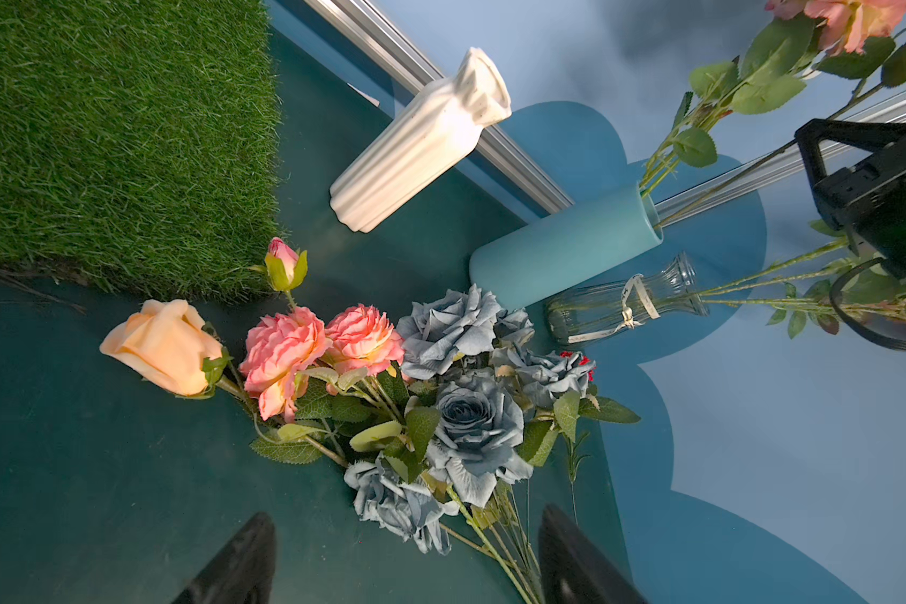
Q1. What's the remaining forward stroke to the peach rosebud (centimeters)? Roughly is fine.
A1. 10

Q2. right shift needed to reach the peach rosebud? Return a boolean.
A2. false

